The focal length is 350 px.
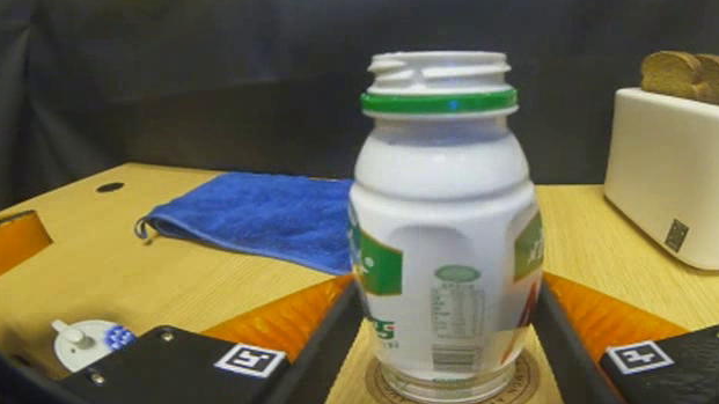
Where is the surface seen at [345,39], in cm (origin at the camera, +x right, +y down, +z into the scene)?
(-2.3, -20.8, 36.4)

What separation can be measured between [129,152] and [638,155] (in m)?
0.881

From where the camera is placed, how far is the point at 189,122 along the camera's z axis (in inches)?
20.98

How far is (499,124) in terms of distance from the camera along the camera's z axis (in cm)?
9.0

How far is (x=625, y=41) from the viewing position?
9.66 inches

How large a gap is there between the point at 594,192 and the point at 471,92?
13.89 inches

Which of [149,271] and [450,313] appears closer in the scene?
[450,313]

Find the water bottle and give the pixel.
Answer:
[442,229]

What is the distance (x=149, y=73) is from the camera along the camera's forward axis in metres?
0.523

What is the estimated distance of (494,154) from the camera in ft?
0.293

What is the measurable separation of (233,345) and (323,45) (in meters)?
0.387

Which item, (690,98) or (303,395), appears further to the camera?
(690,98)

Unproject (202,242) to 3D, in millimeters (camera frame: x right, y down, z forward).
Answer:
(-163, 51, 328)

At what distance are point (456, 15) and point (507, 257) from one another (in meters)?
0.323

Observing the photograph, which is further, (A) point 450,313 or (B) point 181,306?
(B) point 181,306

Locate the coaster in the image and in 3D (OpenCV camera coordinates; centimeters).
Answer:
(452, 401), at (3.6, 10.7, 13.1)

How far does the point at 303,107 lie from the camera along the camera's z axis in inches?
17.02

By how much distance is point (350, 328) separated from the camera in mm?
125

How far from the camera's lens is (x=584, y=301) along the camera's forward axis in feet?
0.330
